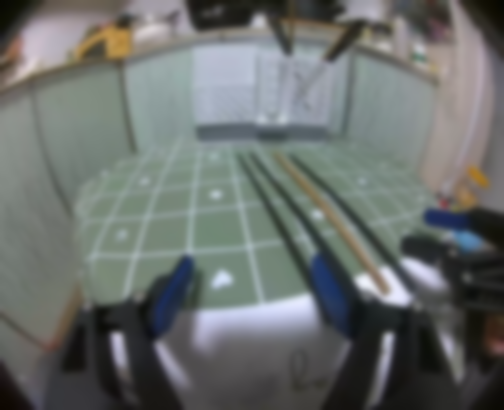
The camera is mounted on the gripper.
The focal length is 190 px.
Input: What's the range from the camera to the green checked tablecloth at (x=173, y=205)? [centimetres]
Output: 19.3
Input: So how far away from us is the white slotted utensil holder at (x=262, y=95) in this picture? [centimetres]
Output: 28.0
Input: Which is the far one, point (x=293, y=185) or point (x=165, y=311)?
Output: point (x=293, y=185)
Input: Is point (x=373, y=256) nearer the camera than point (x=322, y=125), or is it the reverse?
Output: point (x=373, y=256)
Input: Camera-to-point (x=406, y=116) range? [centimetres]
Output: 52.4
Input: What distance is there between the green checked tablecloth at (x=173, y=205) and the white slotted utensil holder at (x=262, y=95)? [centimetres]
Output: 22.6
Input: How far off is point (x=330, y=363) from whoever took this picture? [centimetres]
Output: 7.9
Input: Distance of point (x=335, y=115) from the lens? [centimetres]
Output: 60.2
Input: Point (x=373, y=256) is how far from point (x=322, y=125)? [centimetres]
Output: 26.2
